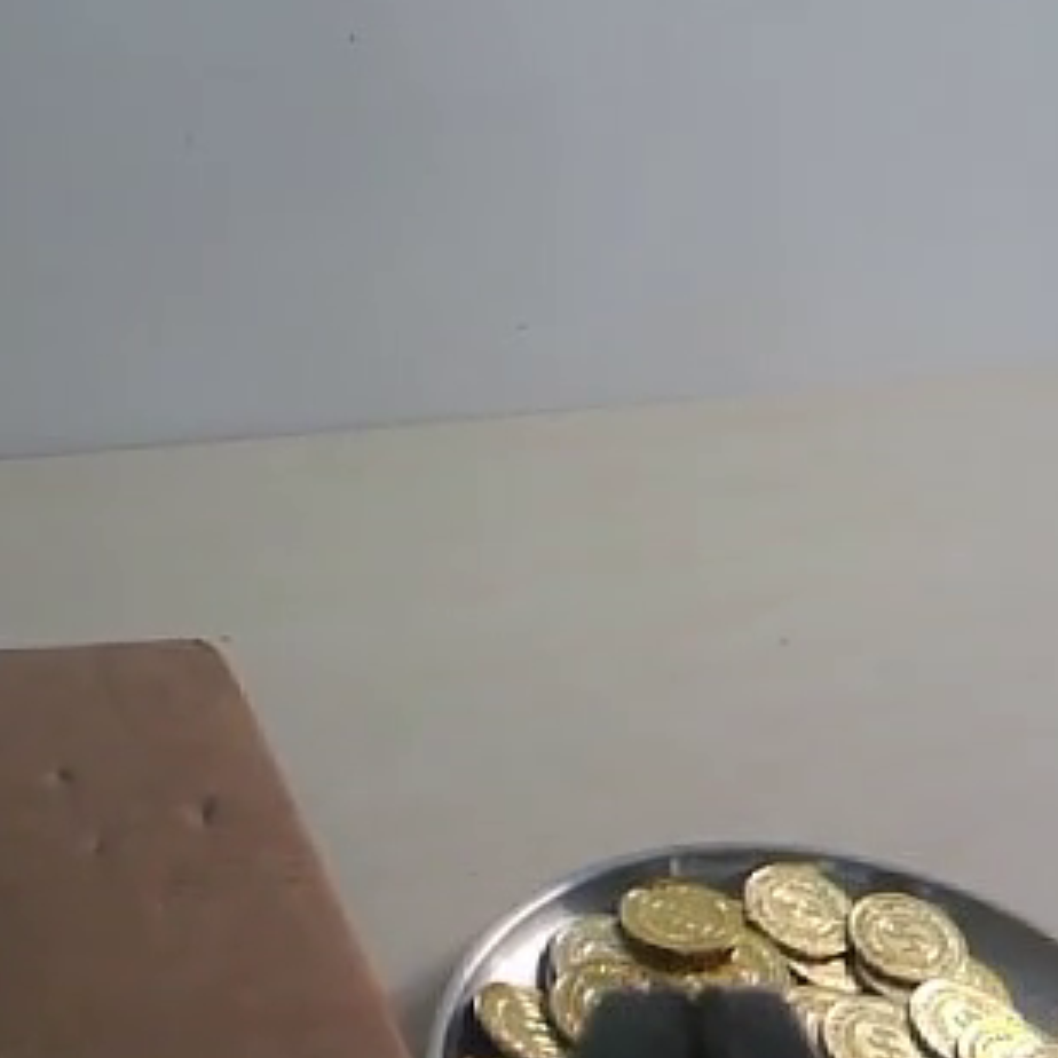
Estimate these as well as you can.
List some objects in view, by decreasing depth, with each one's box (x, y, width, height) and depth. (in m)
gold coin: [848, 893, 121, 93], 0.479 m
gold coin: [742, 862, 110, 96], 0.478 m
gold coin: [618, 879, 127, 83], 0.462 m
gold coin: [546, 914, 86, 65], 0.448 m

